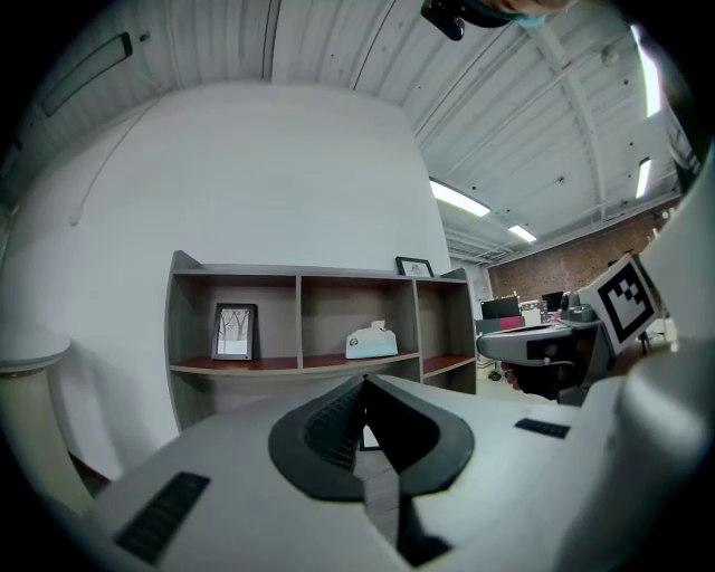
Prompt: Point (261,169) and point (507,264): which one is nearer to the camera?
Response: Point (261,169).

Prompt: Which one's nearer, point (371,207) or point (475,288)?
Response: Point (371,207).

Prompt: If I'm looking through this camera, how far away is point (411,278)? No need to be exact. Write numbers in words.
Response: Four hundred sixty-four millimetres.

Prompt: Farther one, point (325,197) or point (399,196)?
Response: Point (399,196).

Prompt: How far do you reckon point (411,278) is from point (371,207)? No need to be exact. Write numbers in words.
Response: Three hundred fifty-six millimetres.

